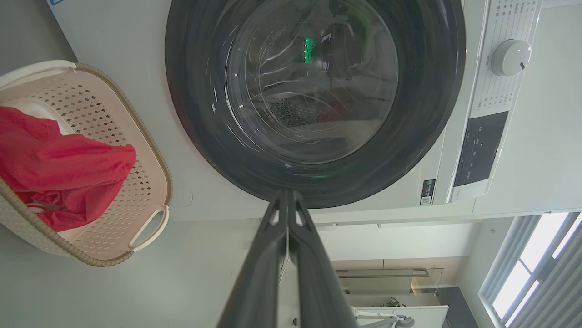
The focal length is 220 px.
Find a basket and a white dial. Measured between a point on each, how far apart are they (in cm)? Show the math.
Basket: pixel (59, 89), depth ~ 32.9 cm
White dial: pixel (512, 53), depth ~ 30.6 cm
Difference in the image plane ~ 68.4 cm
Depth difference = 32.9 - 30.6 = 2.3 cm
Straight-line distance = sqrt(difference in the image plane**2 + depth difference**2) = sqrt(68.4**2 + 2.3**2) = 68.4 cm
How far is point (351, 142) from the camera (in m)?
0.43
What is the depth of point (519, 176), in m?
0.42
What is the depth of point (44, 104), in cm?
33.8
